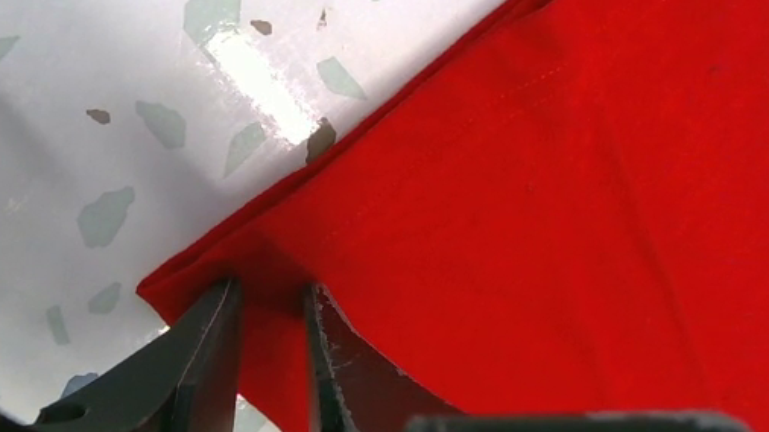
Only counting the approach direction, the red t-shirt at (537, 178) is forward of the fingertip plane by 3.4 centimeters.
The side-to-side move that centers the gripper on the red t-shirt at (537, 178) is 7.4 centimeters right.
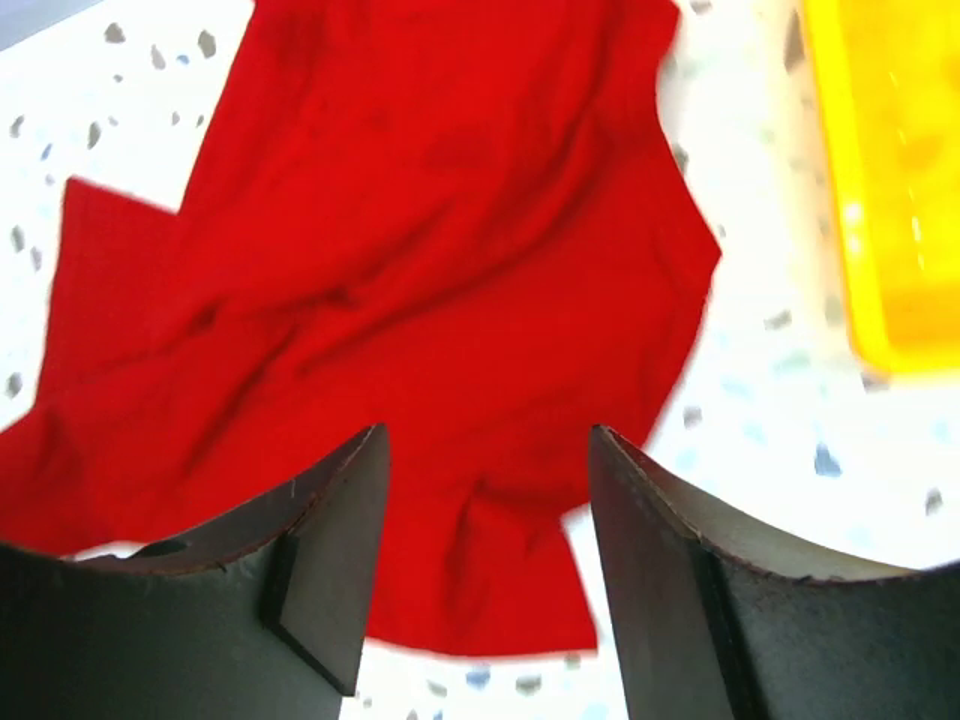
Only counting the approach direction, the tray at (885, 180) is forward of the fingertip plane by 16.4 centimeters.
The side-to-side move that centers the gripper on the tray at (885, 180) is 18.7 centimeters right.
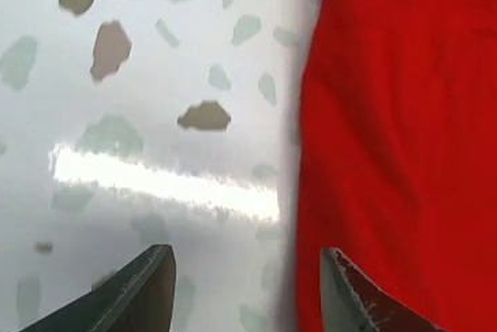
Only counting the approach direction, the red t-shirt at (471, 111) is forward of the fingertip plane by 10.2 centimeters.
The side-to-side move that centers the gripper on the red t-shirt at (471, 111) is 10.0 centimeters right.
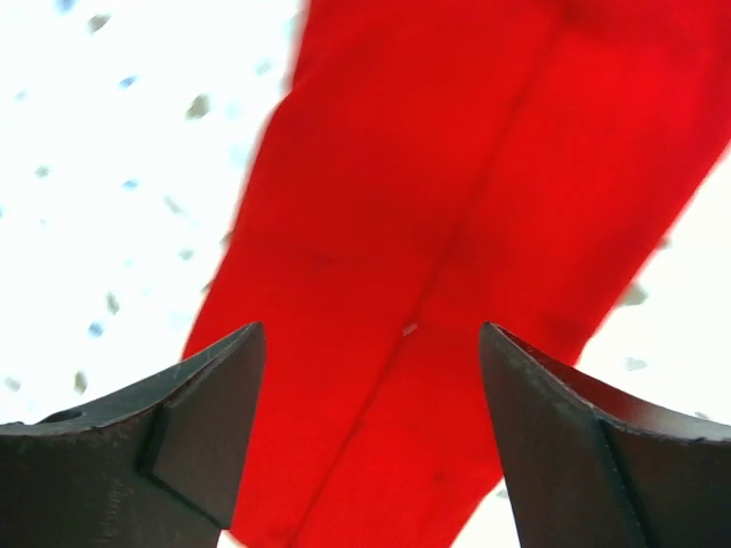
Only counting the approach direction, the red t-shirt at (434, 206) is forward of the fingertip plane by 9.3 centimeters.
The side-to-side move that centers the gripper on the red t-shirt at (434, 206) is 3.2 centimeters right.
